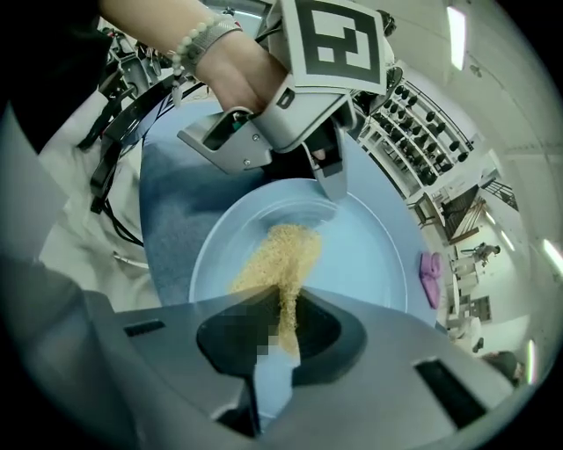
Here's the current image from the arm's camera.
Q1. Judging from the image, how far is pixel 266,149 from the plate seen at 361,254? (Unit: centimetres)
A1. They're about 17.8 cm apart.

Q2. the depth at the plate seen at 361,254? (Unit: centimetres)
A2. Depth: 17.3 cm.

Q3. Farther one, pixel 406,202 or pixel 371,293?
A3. Pixel 406,202, it's more distant.

